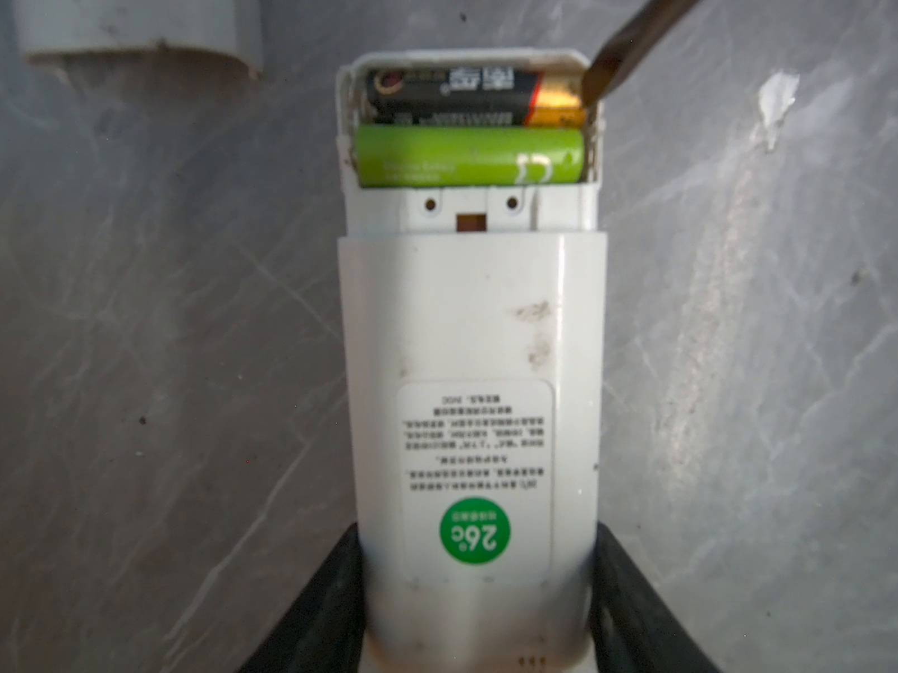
(1) Forward gap along the gripper's axis between gripper tips and the green battery @ 401,155 (metres)?
Solution: 0.015 metres
(2) Relative to the gripper, is the green battery @ 401,155 on the left? (yes/no)
Solution: yes
(3) in gripper-cam coordinates, is the green battery @ 401,155 an up move or a down move?
Solution: up
